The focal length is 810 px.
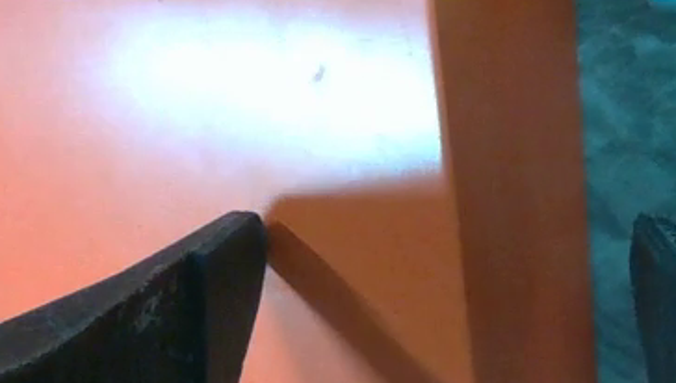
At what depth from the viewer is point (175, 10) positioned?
0.504 feet

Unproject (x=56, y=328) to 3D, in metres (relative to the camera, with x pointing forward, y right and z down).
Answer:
(0.095, -0.030, 0.015)

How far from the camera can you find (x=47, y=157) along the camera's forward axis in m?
0.183

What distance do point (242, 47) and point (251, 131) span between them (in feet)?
0.049

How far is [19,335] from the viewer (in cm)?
9.5

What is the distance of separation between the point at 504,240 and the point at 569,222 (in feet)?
0.126

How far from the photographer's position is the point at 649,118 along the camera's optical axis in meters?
0.173

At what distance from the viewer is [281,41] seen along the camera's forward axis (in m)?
0.141

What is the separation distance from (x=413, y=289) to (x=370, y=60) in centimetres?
3.8

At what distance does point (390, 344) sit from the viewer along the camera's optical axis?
0.141m

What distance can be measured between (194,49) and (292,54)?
0.023 meters

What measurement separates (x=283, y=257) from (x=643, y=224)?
0.212ft

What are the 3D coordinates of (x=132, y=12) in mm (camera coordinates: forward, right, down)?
(160, -38, -34)

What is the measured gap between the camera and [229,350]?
133 mm

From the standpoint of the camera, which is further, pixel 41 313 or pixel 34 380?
pixel 41 313

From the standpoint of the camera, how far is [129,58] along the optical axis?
0.535 feet

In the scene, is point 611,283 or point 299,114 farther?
point 611,283

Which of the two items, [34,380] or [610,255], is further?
[610,255]

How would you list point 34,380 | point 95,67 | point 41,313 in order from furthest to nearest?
point 95,67
point 41,313
point 34,380

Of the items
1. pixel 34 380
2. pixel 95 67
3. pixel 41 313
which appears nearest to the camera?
pixel 34 380

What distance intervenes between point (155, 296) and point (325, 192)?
1.70 inches

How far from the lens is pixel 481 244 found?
0.446ft

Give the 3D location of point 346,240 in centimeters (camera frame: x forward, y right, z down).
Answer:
(14.2, 0.2, 0.8)
